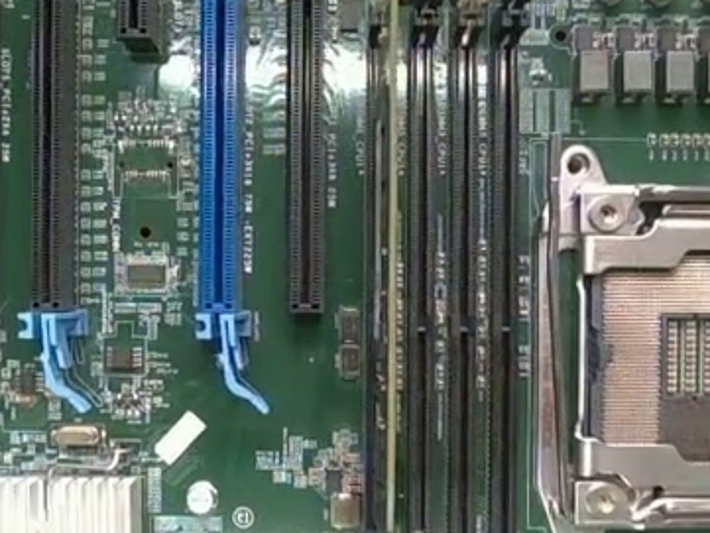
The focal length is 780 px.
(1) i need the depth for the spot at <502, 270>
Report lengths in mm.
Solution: Maybe 191 mm.
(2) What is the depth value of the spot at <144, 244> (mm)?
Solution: 191 mm, roughly.
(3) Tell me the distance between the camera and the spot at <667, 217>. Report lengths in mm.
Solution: I'd estimate 189 mm.
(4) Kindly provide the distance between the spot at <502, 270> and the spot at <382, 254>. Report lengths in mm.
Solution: Around 30 mm, point to point.
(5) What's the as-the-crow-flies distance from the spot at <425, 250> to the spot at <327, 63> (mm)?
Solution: They're about 52 mm apart.
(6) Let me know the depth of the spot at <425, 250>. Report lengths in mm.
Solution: About 190 mm from the camera.
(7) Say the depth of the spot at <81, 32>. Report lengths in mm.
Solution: Roughly 193 mm from the viewpoint.
